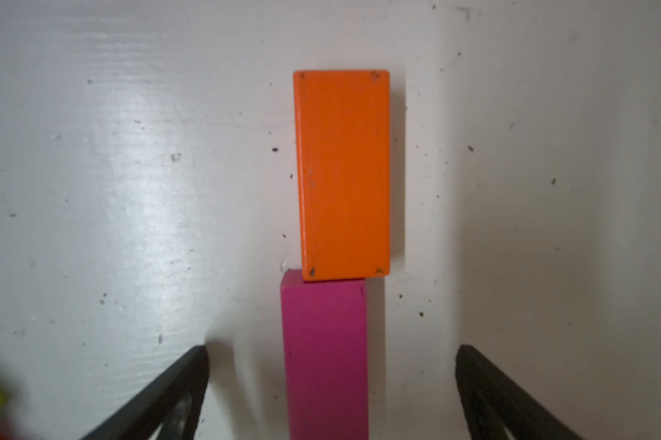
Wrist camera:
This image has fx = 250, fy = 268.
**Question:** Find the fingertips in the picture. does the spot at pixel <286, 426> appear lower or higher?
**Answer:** lower

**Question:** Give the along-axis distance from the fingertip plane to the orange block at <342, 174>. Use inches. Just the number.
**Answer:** 0.6

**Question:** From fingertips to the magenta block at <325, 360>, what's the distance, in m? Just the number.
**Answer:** 0.008

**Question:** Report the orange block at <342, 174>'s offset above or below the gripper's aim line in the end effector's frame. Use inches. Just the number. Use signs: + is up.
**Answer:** 2.5

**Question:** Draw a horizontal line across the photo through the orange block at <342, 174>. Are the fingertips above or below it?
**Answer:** below

